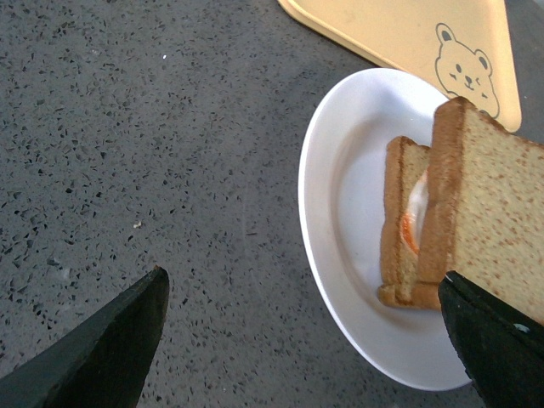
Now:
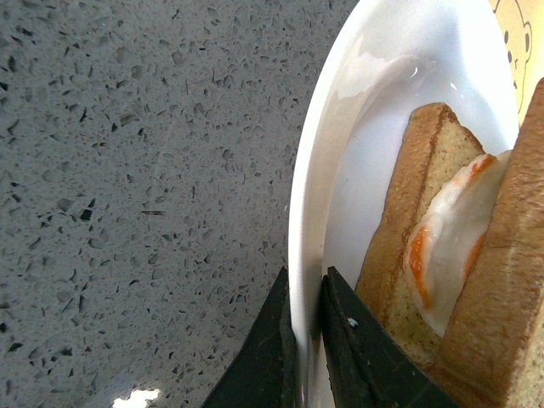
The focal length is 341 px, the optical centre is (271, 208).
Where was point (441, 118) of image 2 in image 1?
[402, 145]
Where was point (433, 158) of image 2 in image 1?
[404, 170]
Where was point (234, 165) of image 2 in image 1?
[283, 203]
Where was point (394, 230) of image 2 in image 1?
[391, 221]
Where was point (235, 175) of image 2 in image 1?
[285, 209]
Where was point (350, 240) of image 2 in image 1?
[366, 233]
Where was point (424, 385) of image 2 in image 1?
on the gripper
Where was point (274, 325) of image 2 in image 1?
on the gripper
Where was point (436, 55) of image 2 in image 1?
[385, 112]
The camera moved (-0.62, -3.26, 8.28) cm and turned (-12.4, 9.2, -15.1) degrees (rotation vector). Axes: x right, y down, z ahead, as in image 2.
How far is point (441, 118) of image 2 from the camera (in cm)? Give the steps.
Same point in image 1: (402, 145)
Lens distortion: small
Without the rotation = (402, 145) rotated by (12.4, -9.2, 15.1) degrees = (369, 101)
Shift in x = 369 − 441 = -72 px
Pixels from centre = 369 − 271 = 98 px
Depth = (focal length × move right − pixels from centre × move ahead) / shift = (341 × (-0.62) − 98 × 8.28) / (-72) = (-211.42 − 811.44) / (-72) = -1022.86 / (-72) = 14.2 cm
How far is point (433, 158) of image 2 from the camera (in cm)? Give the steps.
Same point in image 1: (404, 170)
Lens distortion: small
Without the rotation = (404, 170) rotated by (12.4, -9.2, 15.1) degrees = (363, 126)
Shift in x = 363 − 433 = -70 px
Pixels from centre = 363 − 271 = 92 px
Depth = (focal length × move right − pixels from centre × move ahead) / shift = (341 × (-0.62) − 92 × 8.28) / (-70) = (-211.42 − 761.76) / (-70) = -973.18 / (-70) = 13.9 cm
